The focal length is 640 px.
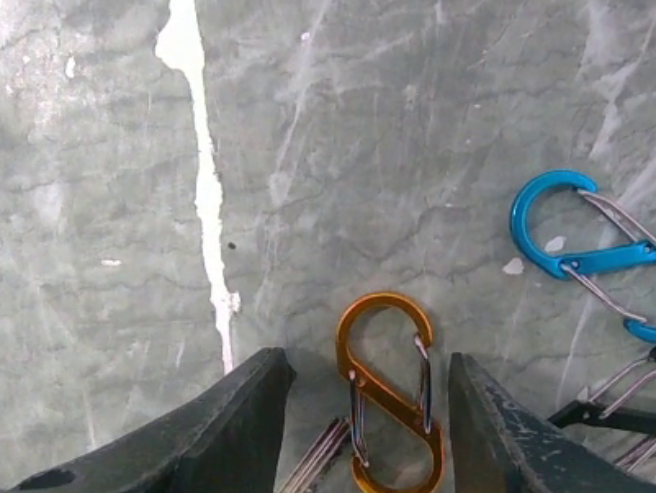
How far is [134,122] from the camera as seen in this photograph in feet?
0.505

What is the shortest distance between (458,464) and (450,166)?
0.216 feet

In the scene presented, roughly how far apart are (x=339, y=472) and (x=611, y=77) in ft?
0.369

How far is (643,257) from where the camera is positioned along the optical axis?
13.8cm

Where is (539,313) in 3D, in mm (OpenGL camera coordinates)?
(50, -16, -146)

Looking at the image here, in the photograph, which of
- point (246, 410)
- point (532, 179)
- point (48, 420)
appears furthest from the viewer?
point (48, 420)

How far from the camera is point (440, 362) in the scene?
0.149 m

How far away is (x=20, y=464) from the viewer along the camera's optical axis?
162 mm

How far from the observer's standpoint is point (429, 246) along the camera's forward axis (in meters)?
0.148

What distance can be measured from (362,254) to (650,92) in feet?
0.247

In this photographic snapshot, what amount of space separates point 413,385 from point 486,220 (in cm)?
4.3

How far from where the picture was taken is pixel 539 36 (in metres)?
0.143

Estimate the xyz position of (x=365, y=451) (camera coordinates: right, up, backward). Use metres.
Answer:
(0.009, -0.050, -0.152)

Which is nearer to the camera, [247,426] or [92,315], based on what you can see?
[247,426]

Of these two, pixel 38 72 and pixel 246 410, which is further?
pixel 38 72

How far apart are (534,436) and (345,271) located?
0.224 feet

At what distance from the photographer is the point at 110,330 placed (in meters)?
0.158

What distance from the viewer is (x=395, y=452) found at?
0.499 ft

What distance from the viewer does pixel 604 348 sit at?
0.145 metres

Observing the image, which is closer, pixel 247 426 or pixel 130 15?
pixel 247 426

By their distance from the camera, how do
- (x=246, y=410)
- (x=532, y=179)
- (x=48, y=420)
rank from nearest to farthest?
(x=246, y=410)
(x=532, y=179)
(x=48, y=420)

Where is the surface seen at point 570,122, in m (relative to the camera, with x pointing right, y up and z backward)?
(0.055, 0.028, -0.143)

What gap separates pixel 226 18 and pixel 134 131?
0.033 metres
